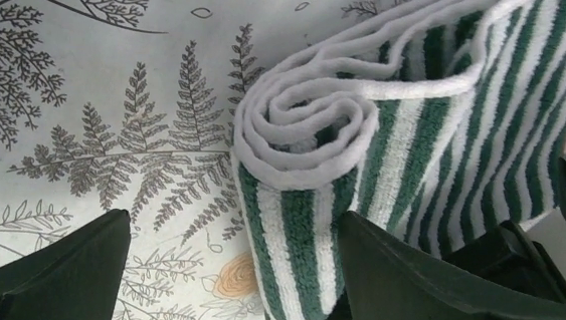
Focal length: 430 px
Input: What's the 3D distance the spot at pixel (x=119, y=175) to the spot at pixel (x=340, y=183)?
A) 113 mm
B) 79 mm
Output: B
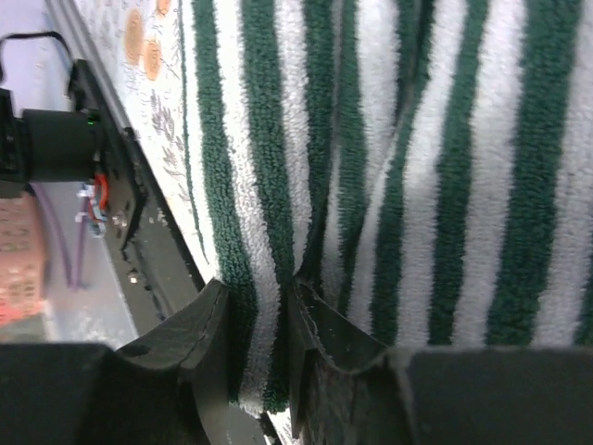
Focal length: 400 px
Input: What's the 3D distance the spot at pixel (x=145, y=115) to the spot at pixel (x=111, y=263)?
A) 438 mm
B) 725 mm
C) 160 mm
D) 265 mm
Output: C
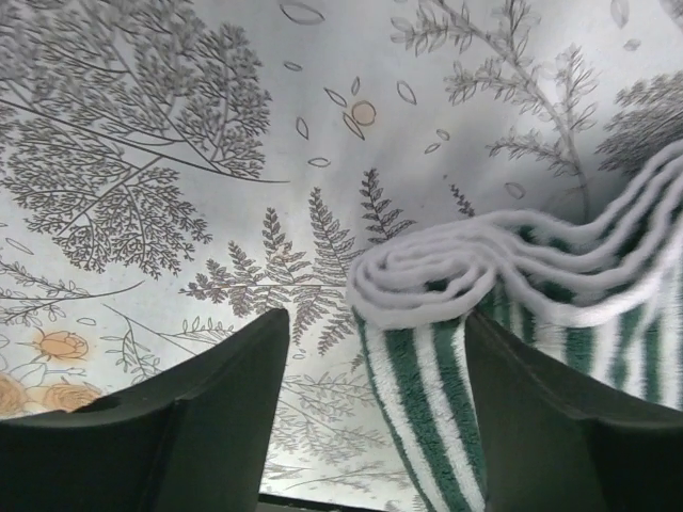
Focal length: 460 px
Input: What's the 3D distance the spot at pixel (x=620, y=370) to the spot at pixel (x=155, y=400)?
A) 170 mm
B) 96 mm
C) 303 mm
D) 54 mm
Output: A
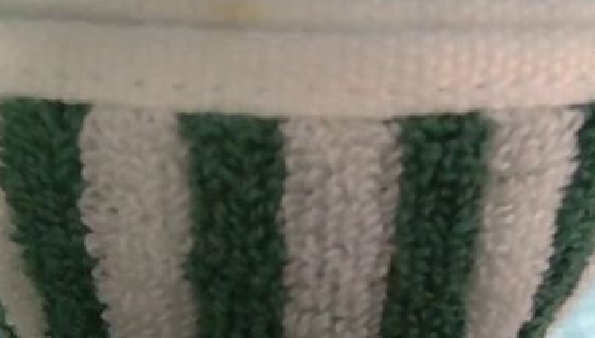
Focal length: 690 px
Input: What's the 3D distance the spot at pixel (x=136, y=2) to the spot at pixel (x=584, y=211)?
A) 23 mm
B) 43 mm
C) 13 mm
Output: B
